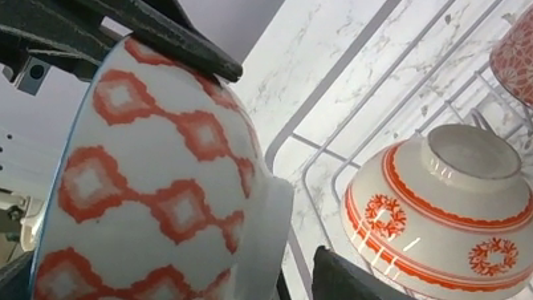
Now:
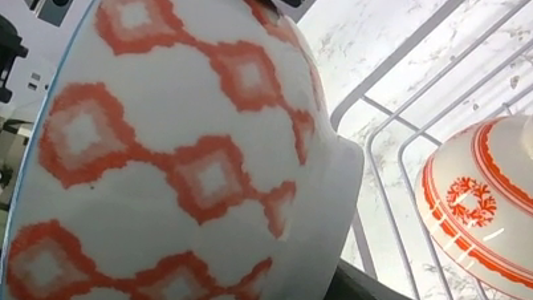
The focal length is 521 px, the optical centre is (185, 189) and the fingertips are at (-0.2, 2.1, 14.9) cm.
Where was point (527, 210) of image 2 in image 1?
[431, 217]
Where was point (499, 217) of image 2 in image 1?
[410, 226]
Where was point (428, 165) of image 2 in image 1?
[349, 188]
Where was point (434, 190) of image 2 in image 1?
[355, 210]
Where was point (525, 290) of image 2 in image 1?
[442, 290]
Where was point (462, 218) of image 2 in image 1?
[379, 231]
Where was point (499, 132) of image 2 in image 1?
[402, 152]
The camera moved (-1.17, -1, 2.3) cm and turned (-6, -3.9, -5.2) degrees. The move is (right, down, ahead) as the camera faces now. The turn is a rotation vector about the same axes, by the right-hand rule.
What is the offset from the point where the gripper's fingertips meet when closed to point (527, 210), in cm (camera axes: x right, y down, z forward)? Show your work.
In image 1: (431, 217)
Lens distortion: small
Corrected for the turn = (431, 217) rotated by (6, 3.9, 5.2) degrees = (474, 187)
Shift in x = 474 - 527 = -53 px
Pixels from centre = 474 - 185 = 289 px
Depth = (focal length * move right - pixels from centre * move ahead) / shift = (521 * (-1.17) - 289 * 2.3) / (-53) = (-609.57 - 664.7) / (-53) = -1274.27 / (-53) = 24.0 cm
Right of the camera ≈ 16.0 cm
Down from the camera ≈ 1.0 cm
From the fingertips = (right, down, depth) - fingertips = (16.0, 1.0, 24.0) - (-0.2, 2.1, 14.9) = (16.2, -1.1, 9.1) cm
Between the fingers? no
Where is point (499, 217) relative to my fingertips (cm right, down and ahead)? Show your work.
In image 1: (410, 226)
Lens distortion: small
Corrected for the turn = (410, 226) rotated by (6, 3.9, 5.2) degrees = (450, 194)
Shift in x = 450 - 499 = -49 px
Pixels from centre = 450 - 185 = 265 px
Depth = (focal length * move right - pixels from centre * move ahead) / shift = (521 * (-1.17) - 265 * 2.3) / (-49) = (-609.57 - 609.5) / (-49) = -1219.07 / (-49) = 24.9 cm
Right of the camera ≈ 15.2 cm
Down from the camera ≈ 1.3 cm
From the fingertips = (right, down, depth) - fingertips = (15.2, 1.3, 24.9) - (-0.2, 2.1, 14.9) = (15.4, -0.8, 10.0) cm
Between the fingers? no
